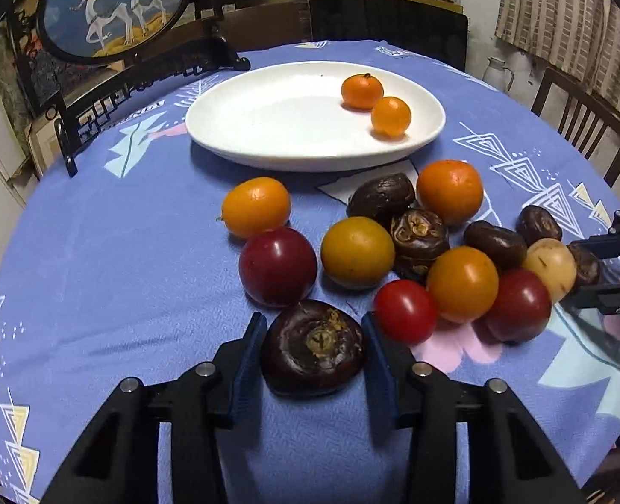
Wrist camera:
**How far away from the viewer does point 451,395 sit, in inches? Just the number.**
2.4

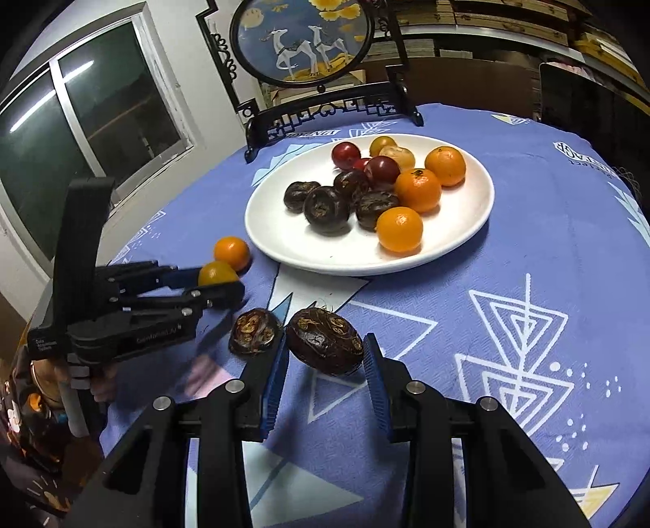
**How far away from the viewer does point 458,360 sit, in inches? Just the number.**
5.1

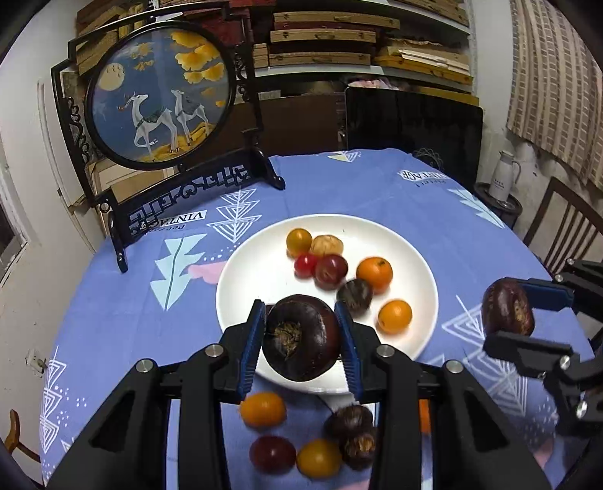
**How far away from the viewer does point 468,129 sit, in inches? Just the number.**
42.2

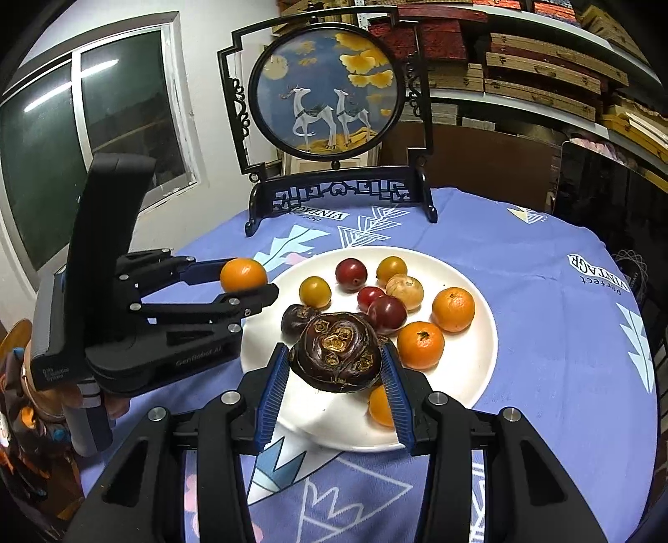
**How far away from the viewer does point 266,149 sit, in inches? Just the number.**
55.2

